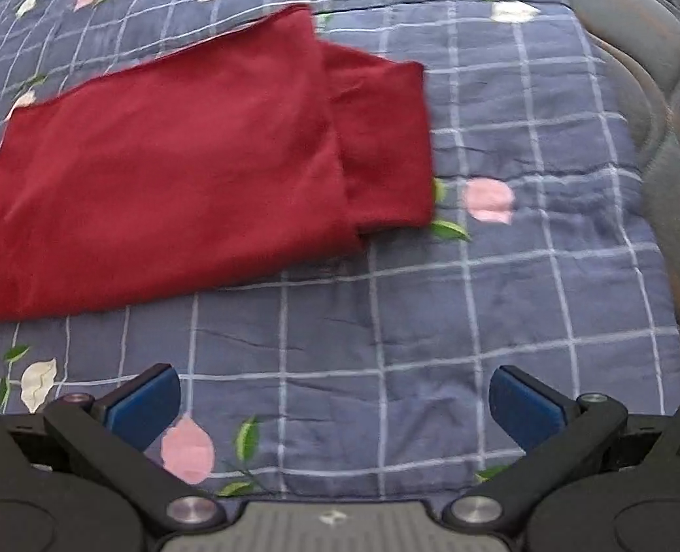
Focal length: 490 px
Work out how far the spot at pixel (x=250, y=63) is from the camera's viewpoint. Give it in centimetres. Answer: 41.9 cm
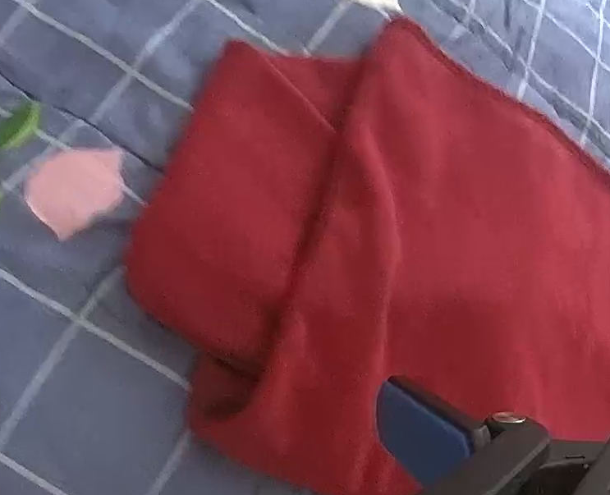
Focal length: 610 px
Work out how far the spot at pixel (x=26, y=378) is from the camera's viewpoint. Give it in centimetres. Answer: 23.4 cm
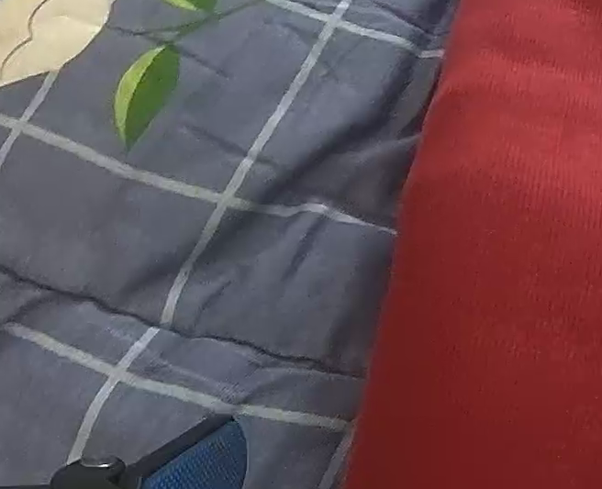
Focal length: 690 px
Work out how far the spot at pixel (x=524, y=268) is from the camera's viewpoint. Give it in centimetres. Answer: 14.1 cm
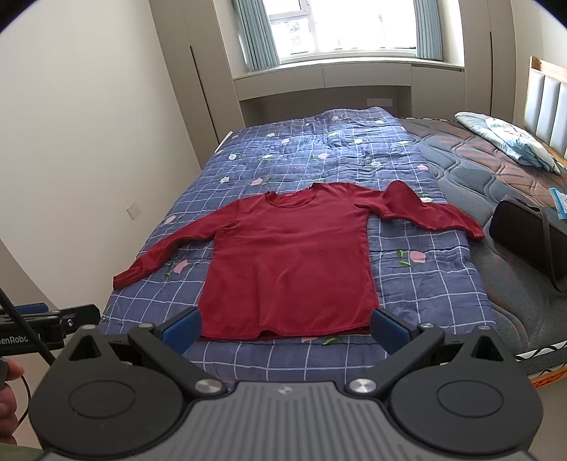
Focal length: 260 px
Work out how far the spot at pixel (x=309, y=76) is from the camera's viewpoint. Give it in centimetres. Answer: 163.3 cm
